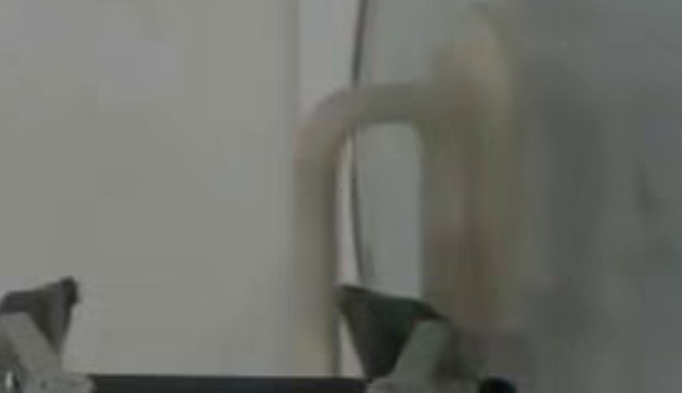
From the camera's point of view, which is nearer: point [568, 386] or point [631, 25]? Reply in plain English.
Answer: Point [631, 25] is closer to the camera.
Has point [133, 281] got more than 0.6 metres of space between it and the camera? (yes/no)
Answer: No.
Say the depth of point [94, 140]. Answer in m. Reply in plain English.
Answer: 0.397 metres.
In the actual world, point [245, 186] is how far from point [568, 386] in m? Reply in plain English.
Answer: The distance is about 0.245 metres.
